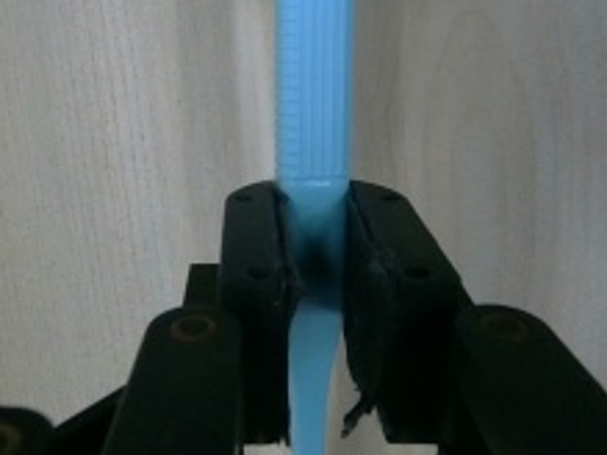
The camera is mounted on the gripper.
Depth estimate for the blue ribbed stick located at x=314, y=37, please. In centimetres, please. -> 8.1 cm
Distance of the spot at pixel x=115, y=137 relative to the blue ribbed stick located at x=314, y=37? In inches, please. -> 3.2 in
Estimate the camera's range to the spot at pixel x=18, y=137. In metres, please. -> 0.144 m
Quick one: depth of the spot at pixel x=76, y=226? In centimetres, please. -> 15.0 cm
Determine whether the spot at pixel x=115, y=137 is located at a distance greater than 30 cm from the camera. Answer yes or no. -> No
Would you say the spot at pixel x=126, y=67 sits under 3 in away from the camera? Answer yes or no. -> No
